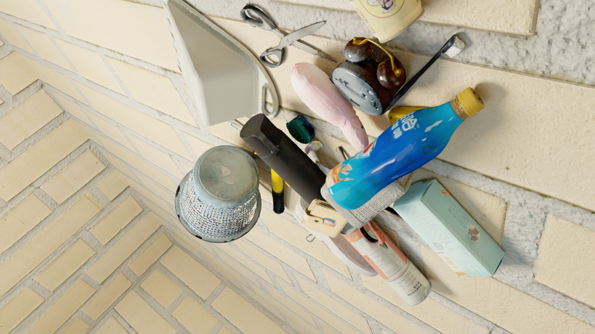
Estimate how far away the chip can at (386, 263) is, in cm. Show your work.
Edges: (348, 224), (421, 302)
Actual size across the view ~ 22.3 cm
Size in pixels = sqrt((421 - 348)**2 + (302 - 224)**2) = 107 px
Focal length ~ 430 px
Distance from the camera = focal length * actual size / size in pixels = 430 * 22.3 / 107 = 89.6 cm
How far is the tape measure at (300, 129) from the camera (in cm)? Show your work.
Edges: (292, 118), (310, 142)
Actual size across the view ~ 5.4 cm
Size in pixels = sqrt((310 - 292)**2 + (142 - 118)**2) = 30 px
Distance from the camera = focal length * actual size / size in pixels = 430 * 5.4 / 30 = 77.4 cm
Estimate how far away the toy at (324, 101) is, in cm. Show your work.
Edges: (294, 64), (367, 145)
Actual size across the view ~ 15.8 cm
Size in pixels = sqrt((367 - 294)**2 + (145 - 64)**2) = 109 px
Distance from the camera = focal length * actual size / size in pixels = 430 * 15.8 / 109 = 62.3 cm
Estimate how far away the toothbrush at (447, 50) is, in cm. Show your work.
Edges: (384, 113), (460, 37)
Actual size across the view ~ 13.3 cm
Size in pixels = sqrt((460 - 384)**2 + (113 - 37)**2) = 107 px
Distance from the camera = focal length * actual size / size in pixels = 430 * 13.3 / 107 = 53.4 cm
